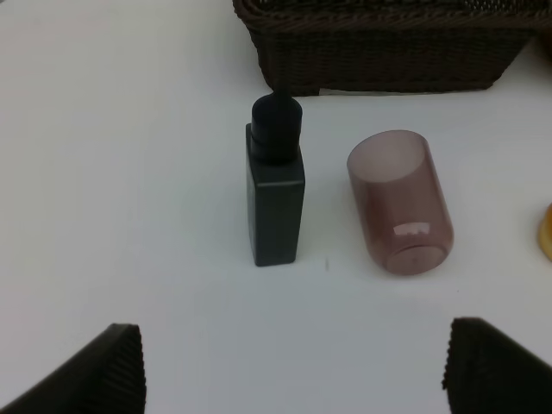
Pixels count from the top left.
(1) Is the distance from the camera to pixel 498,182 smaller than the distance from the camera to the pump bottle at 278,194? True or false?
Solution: False.
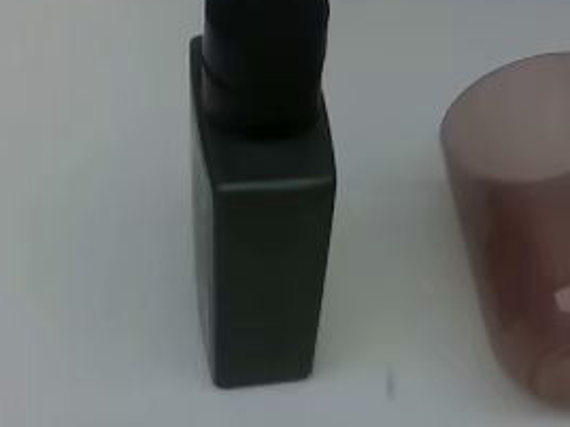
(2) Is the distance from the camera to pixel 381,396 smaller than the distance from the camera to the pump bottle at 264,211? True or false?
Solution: False.
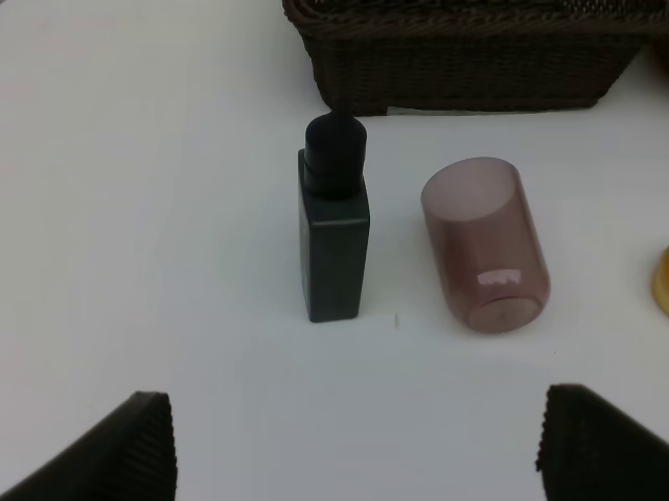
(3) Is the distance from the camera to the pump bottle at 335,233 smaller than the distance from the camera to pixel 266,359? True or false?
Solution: True.
